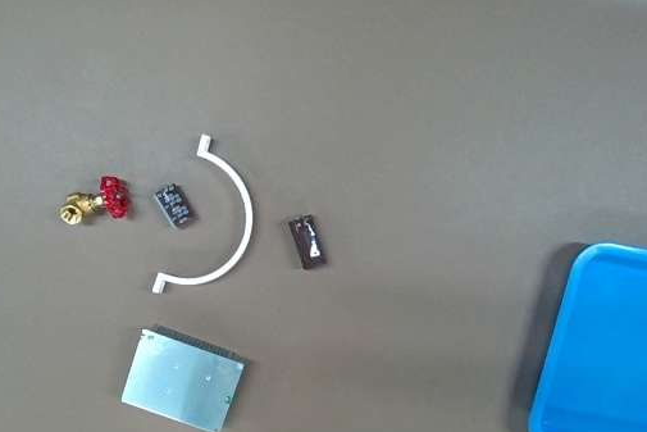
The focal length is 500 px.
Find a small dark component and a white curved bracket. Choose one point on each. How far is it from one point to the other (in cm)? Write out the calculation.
Small dark component: at (303, 227), depth ≈ 59.4 cm
White curved bracket: at (205, 140), depth ≈ 58.0 cm
Gap in the image plane ≈ 15.3 cm
Depth gap = 59.4 - 58.0 = 1.4 cm
Straight-line distance = √(gap in the image plane² + depth gap²) = √(15.3² + 1.4²) = 15.4 cm
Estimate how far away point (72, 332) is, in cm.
64.1
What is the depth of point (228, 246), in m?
0.62
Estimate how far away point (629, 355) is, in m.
0.62
